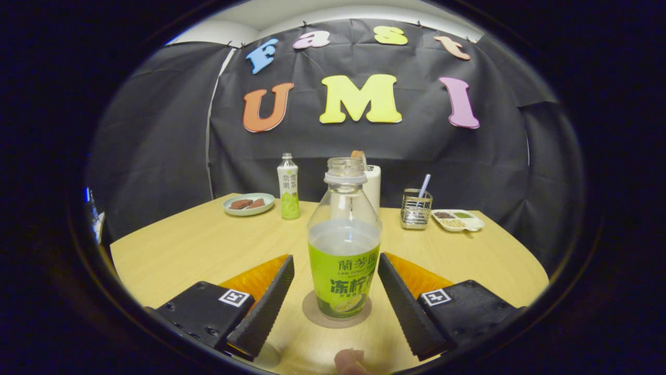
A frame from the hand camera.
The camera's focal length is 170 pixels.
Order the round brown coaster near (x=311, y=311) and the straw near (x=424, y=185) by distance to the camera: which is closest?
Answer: I'd say the round brown coaster.
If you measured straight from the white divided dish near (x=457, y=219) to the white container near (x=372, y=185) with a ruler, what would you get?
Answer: Estimated: 31.8 cm.
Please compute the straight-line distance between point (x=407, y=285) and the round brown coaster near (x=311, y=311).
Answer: ~15.2 cm
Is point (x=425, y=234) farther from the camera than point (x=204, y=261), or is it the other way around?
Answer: Point (x=425, y=234), it's more distant.
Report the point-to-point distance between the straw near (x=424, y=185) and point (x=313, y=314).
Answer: It comes to 48.1 cm.
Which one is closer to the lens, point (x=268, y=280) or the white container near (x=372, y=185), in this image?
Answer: Closer: point (x=268, y=280)
